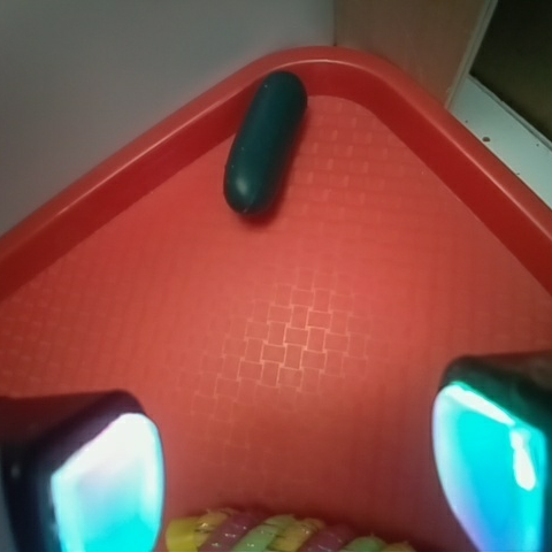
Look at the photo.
Find the true width of the plastic pickle. (Unit: centimetres)
~2.6 cm

What's the depth to the plastic pickle in centimetres?
~15.9 cm

